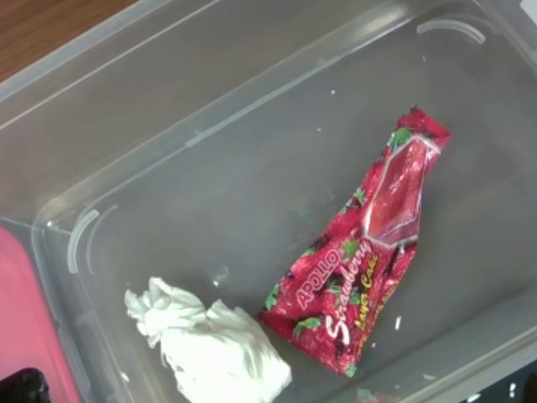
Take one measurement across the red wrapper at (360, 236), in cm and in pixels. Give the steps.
Physical span: about 13.4 cm
Edges: (303, 349), (425, 112)
Apparent span = sqrt((425 - 303)^2 + (349 - 112)^2) = 267 px
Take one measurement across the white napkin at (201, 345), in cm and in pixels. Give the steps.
Physical span: about 4.1 cm
Edges: (172, 367), (245, 314)
Apparent span = sqrt((245 - 172)^2 + (367 - 314)^2) = 90 px
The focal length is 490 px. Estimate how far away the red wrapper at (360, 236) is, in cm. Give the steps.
Distance = focal length * physical span / apparent span = 490 * 13.4 / 267 = 24.6 cm
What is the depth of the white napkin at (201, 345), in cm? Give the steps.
Distance = focal length * physical span / apparent span = 490 * 4.1 / 90 = 22.3 cm
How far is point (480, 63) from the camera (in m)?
0.273
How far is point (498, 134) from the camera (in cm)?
26.2
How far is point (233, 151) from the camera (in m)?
0.282
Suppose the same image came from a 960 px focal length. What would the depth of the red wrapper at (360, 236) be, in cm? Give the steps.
Distance = focal length * physical span / apparent span = 960 * 13.4 / 267 = 48.2 cm
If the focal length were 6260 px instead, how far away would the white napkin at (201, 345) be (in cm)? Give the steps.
Distance = focal length * physical span / apparent span = 6260 * 4.1 / 90 = 285.2 cm
